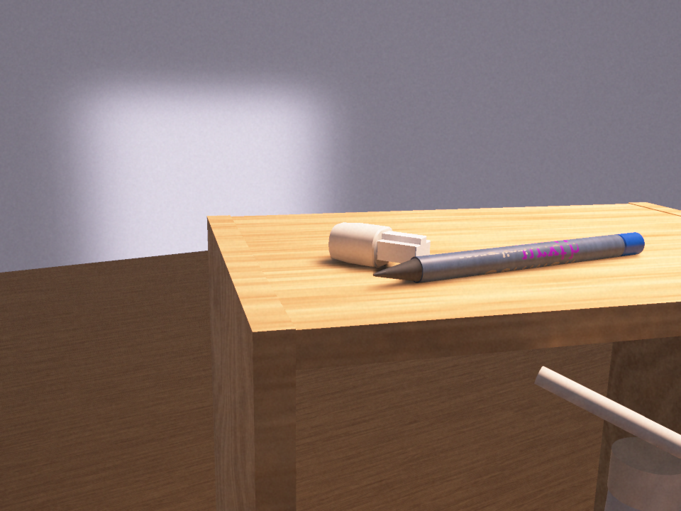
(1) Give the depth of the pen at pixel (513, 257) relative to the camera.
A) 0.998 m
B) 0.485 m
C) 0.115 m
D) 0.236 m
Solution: D
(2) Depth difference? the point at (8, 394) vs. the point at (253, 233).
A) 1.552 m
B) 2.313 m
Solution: B
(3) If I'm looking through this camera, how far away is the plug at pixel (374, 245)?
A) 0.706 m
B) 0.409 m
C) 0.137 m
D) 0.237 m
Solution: D
